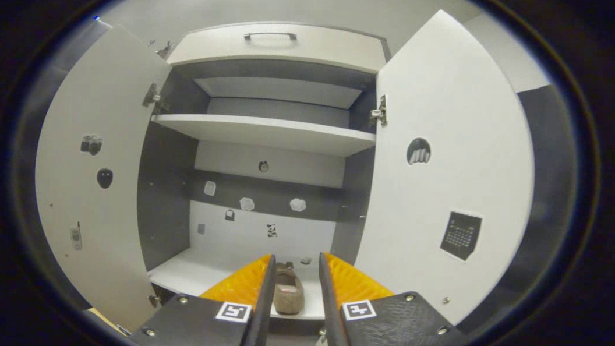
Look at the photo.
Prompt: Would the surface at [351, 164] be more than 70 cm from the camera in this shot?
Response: no

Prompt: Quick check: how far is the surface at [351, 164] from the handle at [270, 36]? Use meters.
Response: 0.430 m

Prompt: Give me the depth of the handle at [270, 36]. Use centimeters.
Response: 30.3 cm

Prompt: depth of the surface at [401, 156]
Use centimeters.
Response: 23.5 cm

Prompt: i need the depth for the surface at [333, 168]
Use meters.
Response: 0.601 m

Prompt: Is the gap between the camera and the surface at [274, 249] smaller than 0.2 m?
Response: no

